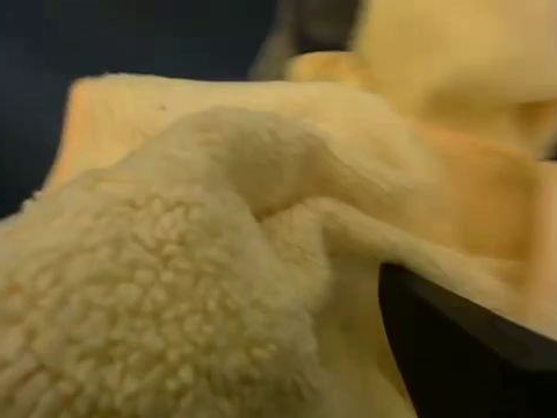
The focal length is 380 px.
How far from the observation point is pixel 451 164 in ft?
0.42

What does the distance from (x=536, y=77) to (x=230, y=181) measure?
129mm

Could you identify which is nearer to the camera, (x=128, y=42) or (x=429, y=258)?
(x=429, y=258)

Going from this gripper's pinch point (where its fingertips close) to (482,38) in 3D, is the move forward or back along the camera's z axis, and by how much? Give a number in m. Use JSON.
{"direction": "forward", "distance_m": 0.030}

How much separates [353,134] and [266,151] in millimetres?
38

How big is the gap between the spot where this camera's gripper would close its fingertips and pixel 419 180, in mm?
44

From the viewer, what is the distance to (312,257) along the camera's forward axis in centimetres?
9.3

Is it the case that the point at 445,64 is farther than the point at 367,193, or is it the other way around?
the point at 445,64

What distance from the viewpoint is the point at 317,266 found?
0.303 ft

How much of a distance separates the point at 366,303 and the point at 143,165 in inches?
2.71

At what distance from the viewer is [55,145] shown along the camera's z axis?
0.25 meters

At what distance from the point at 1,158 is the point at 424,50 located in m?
0.27

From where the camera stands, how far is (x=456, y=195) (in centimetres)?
12.4

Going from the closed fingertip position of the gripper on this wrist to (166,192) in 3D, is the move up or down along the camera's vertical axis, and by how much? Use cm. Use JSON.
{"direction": "up", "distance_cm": 2.2}

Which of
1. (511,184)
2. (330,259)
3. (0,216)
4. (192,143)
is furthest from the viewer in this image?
(0,216)

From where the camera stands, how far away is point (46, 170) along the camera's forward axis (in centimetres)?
24.7

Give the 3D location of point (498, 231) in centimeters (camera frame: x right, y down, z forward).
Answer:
(7.2, 0.7, 12.4)

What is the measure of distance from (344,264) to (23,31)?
0.970 ft

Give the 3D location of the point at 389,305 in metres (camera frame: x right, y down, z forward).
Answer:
(0.029, 0.025, 0.098)

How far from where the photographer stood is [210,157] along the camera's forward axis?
7.8 centimetres

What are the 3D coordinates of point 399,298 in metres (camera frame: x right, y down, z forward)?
(0.030, 0.022, 0.092)

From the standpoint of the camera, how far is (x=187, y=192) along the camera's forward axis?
0.232 ft

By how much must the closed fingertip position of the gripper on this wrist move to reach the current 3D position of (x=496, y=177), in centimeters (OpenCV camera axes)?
(6.6, -3.0, 2.0)

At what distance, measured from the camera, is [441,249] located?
0.11m

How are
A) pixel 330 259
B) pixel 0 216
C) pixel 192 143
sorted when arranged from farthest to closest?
1. pixel 0 216
2. pixel 330 259
3. pixel 192 143

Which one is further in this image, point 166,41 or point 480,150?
point 166,41

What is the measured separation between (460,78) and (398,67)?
0.072 ft
